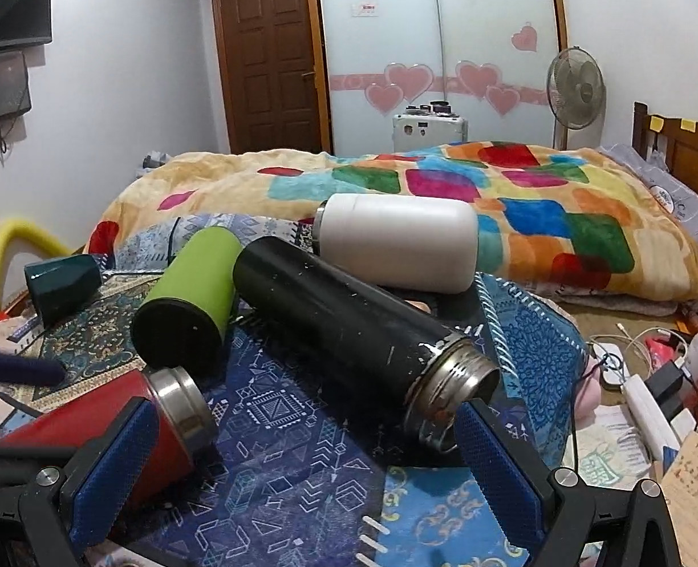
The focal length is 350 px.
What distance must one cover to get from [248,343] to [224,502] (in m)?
0.135

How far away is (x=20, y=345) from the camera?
0.826 ft

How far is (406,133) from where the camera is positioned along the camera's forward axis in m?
1.636

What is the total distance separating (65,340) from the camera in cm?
26.2

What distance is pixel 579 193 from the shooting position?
0.691 meters

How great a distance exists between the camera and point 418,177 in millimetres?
756

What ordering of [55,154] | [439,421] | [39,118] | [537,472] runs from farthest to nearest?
1. [55,154]
2. [39,118]
3. [439,421]
4. [537,472]

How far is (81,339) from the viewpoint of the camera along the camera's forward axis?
0.265 metres

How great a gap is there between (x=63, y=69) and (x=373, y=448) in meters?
1.848

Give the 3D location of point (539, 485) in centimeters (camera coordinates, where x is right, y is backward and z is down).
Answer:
(4.6, -6.4, 4.5)

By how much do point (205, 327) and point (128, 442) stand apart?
134mm

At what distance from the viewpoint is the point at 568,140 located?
1.650 metres

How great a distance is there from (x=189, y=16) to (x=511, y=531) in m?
3.051

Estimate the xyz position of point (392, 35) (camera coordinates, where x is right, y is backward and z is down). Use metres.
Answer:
(0.299, -1.671, -1.432)

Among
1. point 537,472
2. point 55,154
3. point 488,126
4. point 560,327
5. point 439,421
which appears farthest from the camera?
point 488,126

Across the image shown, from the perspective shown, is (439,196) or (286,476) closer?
(286,476)

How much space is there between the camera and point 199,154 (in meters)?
0.888

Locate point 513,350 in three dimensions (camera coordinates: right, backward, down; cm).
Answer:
(16.3, -31.7, 6.3)

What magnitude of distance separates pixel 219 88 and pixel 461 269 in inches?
112.69

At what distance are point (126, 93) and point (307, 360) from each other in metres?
2.033

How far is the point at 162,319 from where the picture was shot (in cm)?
19.8

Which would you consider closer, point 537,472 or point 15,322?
point 537,472

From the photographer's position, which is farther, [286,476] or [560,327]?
[560,327]
